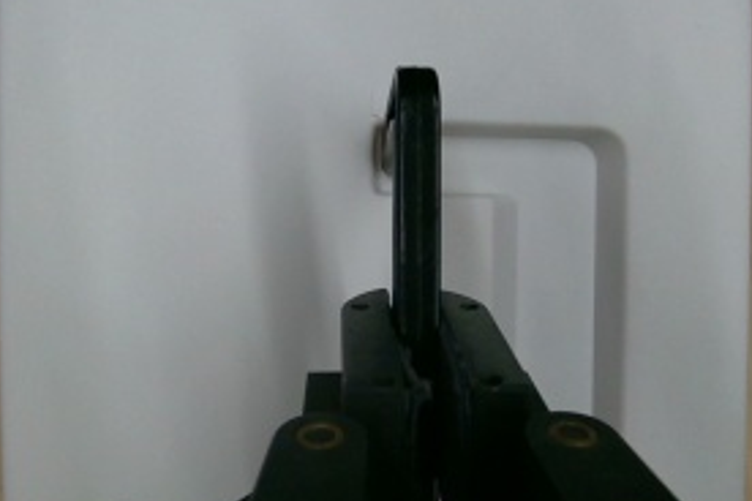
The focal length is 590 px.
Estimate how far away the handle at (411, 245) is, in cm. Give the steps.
Actual size ≈ 4.3 cm
Endpoints: (411, 69), (411, 349)
Size in pixels = 349 - 69 = 280 px
Depth = focal length · actual size / size in pixels = 590 · 4.3 / 280 = 9.1 cm
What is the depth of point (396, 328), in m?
0.09
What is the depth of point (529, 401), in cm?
7.5
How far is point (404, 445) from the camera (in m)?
0.08
